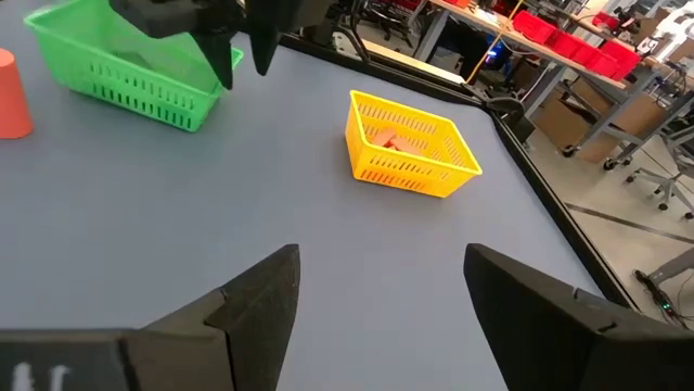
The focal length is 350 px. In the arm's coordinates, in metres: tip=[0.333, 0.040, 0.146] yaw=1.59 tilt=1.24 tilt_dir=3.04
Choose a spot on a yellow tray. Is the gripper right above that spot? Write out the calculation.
Yellow tray: pixel (432, 174)
Going straight down, the gripper lands: below the picture
Gap right in the picture ≈ 0.126 m
Gap up in the picture ≈ 0.240 m
Picture right, in the arm's axes = (cos(yaw), sin(yaw)) = (cos(1.59), sin(1.59)) = (-0.019, 1.000)
Picture up, in the arm's axes = (-sin(yaw), cos(yaw)) = (-1.000, -0.019)
Move = gap right · picture right + gap up · picture up = 0.126 · (-0.019, 1.000) + 0.240 · (-1.000, -0.019) = (-0.242, 0.121) m
Target = tip + move = (0.333, 0.040) + (-0.242, 0.121) = (0.091, 0.161) m
Distance to move = √((-0.242)² + 0.121²) = 0.271 m
Lined up (within 0.02 m)? 0.271 ≥ 0.02, so no
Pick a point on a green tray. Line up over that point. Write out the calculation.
Green tray: pixel (148, 74)
Going straight down, the gripper lands: below the picture
Gap right in the picture ≈ -0.159 m
Gap up in the picture ≈ 0.215 m
Picture right, in the arm's axes = (cos(yaw), sin(yaw)) = (cos(1.59), sin(1.59)) = (-0.019, 1.000)
Picture up, in the arm's axes = (-sin(yaw), cos(yaw)) = (-1.000, -0.019)
Move = gap right · picture right + gap up · picture up = -0.159 · (-0.019, 1.000) + 0.215 · (-1.000, -0.019) = (-0.212, -0.163) m
Target = tip + move = (0.333, 0.040) + (-0.212, -0.163) = (0.121, -0.123) m
Distance to move = √((-0.212)² + (-0.163)²) = 0.267 m
Already lined up (within 0.02 m)? 0.267 ≥ 0.02, so no
